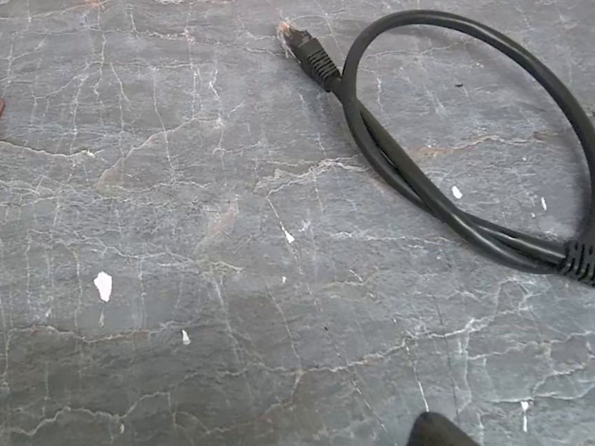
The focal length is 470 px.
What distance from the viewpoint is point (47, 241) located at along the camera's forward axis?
0.534ft

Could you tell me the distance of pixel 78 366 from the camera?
0.476 ft

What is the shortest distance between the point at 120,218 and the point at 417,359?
0.378 feet

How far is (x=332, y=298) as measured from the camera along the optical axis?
17.8 cm

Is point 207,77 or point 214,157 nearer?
point 214,157

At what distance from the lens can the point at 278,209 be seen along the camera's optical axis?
7.55 inches

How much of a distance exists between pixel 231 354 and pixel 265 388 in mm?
15

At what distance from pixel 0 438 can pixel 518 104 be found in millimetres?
251

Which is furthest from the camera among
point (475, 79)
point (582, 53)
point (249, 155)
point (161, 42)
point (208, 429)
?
point (582, 53)

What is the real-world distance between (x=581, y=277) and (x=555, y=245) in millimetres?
13

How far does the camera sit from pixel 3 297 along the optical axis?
0.149 m

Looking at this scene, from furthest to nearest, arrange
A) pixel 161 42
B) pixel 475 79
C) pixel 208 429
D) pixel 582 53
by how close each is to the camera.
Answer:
pixel 582 53 > pixel 475 79 > pixel 161 42 > pixel 208 429

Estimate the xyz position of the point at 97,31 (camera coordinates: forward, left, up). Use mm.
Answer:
(225, 105, 95)

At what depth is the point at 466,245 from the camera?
7.94 inches

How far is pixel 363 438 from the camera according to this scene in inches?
6.18

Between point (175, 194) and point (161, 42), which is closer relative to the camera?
point (175, 194)

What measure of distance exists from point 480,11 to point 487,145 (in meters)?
0.094

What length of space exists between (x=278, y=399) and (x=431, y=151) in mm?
123

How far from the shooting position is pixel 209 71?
0.734ft

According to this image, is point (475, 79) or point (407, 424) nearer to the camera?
point (407, 424)

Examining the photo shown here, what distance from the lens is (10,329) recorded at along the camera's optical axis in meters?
0.145

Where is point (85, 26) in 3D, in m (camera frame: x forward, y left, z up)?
(0.225, 0.113, 0.099)

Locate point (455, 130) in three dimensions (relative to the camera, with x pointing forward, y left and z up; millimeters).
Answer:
(233, -67, 40)
